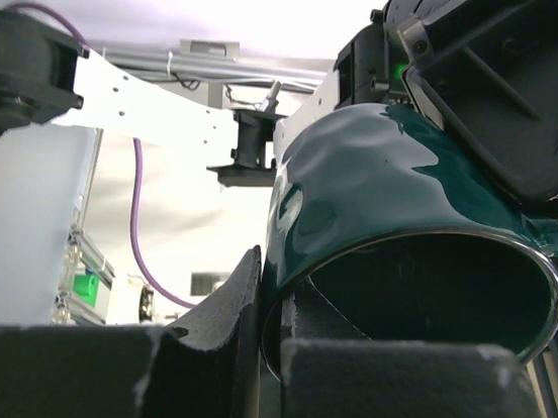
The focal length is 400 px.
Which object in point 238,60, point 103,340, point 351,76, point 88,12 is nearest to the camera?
point 103,340

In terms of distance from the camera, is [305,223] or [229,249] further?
[229,249]

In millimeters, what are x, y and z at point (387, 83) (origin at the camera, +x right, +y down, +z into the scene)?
(79, -91, 284)

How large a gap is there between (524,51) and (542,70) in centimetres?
1.3

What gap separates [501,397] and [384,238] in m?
0.06

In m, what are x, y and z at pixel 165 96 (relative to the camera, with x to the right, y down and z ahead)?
(-0.117, -0.116, 0.412)

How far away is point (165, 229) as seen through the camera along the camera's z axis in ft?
5.50

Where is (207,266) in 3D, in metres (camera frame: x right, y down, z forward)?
(-0.395, 0.319, 2.220)

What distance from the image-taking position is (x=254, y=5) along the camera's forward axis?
636mm

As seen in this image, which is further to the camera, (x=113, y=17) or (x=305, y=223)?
(x=113, y=17)

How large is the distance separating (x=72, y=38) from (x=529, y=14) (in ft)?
1.12

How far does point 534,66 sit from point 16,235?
64.1cm

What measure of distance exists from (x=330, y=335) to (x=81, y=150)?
33.40 inches

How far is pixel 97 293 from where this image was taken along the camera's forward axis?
0.90 meters

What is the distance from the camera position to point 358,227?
0.10 meters

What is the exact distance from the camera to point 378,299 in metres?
0.15

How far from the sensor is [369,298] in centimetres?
15.4

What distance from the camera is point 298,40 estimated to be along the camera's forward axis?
710 mm

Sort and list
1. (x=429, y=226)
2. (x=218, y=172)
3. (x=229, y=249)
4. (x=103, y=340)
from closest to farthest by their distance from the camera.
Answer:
(x=103, y=340) → (x=429, y=226) → (x=218, y=172) → (x=229, y=249)

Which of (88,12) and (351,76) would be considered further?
(88,12)

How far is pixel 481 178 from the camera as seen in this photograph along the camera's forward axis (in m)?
0.12

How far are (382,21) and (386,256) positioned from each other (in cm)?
20.6

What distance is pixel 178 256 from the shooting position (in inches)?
79.47
